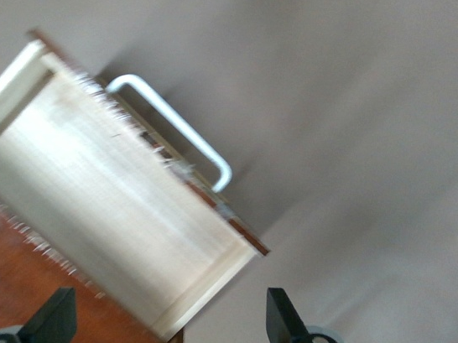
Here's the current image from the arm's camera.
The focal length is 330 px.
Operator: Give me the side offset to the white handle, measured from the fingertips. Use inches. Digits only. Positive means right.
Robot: -2.2
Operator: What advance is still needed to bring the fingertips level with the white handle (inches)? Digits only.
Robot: 8.5
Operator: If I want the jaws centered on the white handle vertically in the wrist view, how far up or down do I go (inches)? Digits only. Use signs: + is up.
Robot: 5.8
